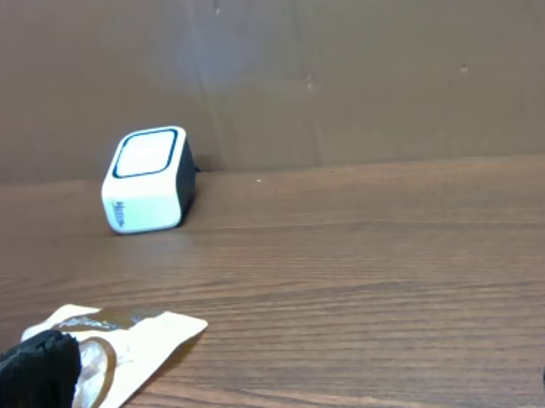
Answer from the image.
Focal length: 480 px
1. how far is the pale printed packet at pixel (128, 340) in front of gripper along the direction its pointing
9.0 inches.
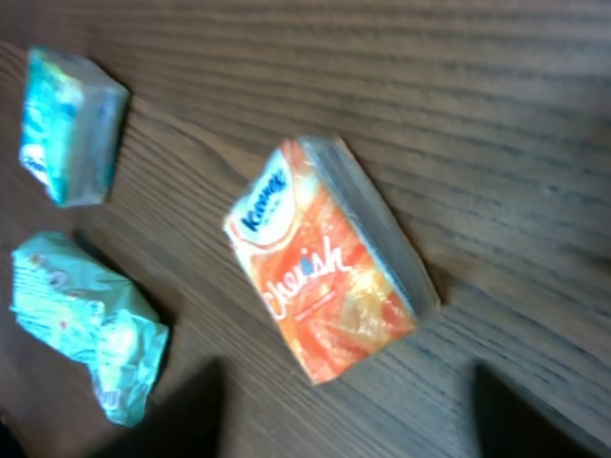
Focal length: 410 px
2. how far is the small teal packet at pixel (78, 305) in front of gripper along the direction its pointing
4.7 inches.
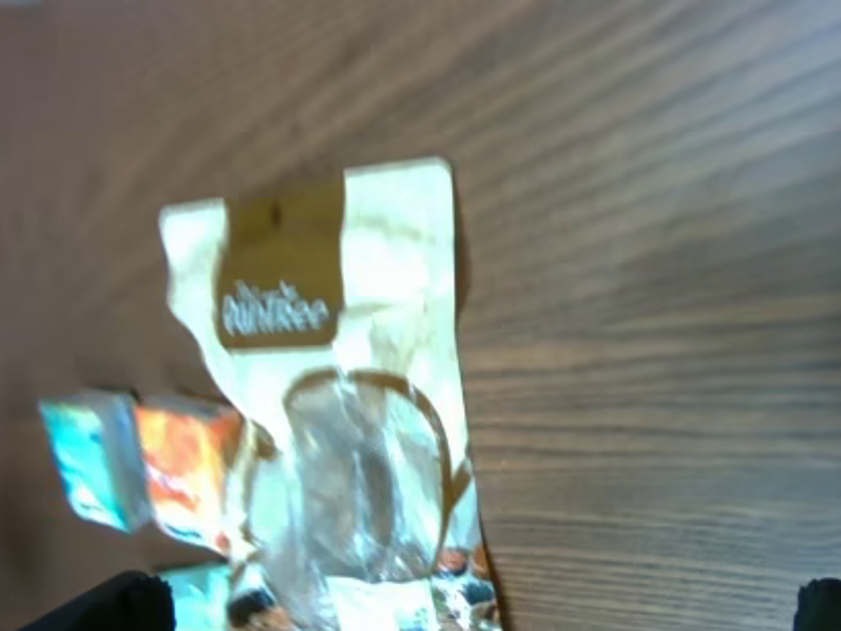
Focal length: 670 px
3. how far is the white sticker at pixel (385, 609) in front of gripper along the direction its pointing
5.5 inches.
